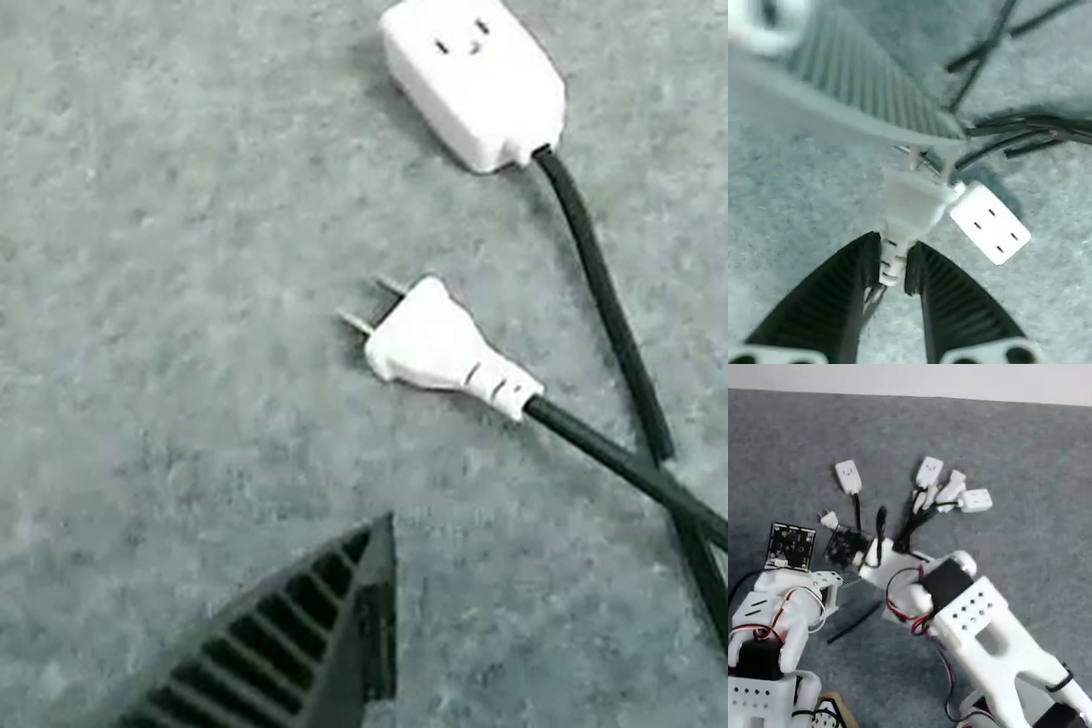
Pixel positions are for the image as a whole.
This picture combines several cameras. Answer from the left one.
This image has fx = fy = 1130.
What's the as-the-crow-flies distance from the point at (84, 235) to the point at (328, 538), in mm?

111 mm.

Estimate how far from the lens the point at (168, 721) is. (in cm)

9.5 cm.

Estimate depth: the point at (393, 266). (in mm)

277 mm.

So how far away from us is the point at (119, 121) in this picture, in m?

0.320 m.

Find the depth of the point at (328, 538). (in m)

0.242 m.

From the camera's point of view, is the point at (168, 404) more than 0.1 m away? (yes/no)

Yes.

